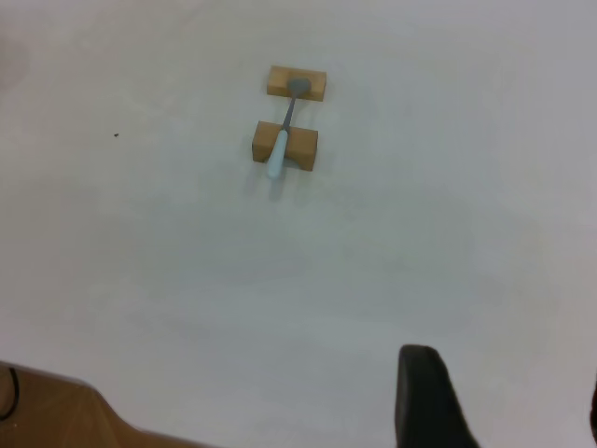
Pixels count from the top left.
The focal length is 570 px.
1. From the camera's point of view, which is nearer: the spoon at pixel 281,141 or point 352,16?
the spoon at pixel 281,141
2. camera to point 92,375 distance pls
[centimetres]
45.8 centimetres
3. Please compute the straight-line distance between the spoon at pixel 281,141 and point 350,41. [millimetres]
188 millimetres
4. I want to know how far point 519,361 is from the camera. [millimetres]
476 millimetres
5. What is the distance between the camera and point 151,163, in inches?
22.0 inches
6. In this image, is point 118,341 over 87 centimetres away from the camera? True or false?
false
